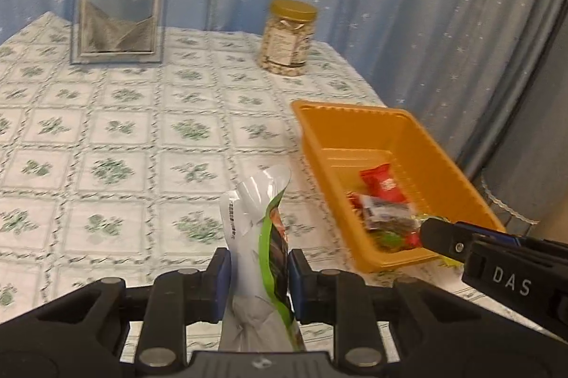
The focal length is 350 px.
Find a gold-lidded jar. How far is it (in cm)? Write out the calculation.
Location: (289, 27)
Endpoints: (263, 32), (310, 42)
Size in the image = sqrt((310 - 263)**2 + (42 - 32)**2) = 48 px
Actual size ~ 9.4 cm
Distance = focal length * actual size / size in the image = 350 * 9.4 / 48 = 68.5 cm
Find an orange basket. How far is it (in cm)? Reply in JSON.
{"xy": [344, 139], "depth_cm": 52.3}
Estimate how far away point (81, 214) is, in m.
0.34
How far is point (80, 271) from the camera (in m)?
0.29
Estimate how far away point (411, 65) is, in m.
1.01
